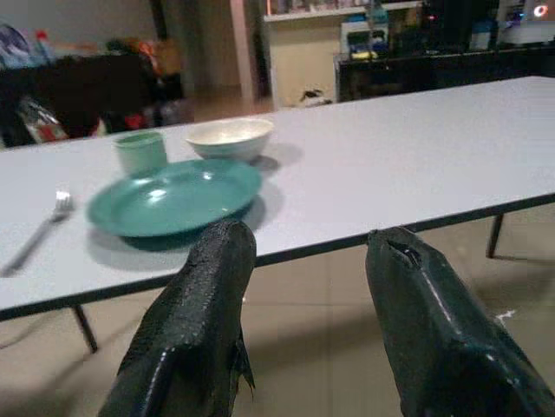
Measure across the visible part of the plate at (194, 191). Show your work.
Real size ≈ 21.5 cm
Edge pixels: (95, 225), (257, 171)
Size in pixels = √((257 - 95)² + (225 - 171)²) = 171 px
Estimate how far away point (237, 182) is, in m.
0.50
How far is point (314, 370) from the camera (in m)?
0.92
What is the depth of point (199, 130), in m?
0.62
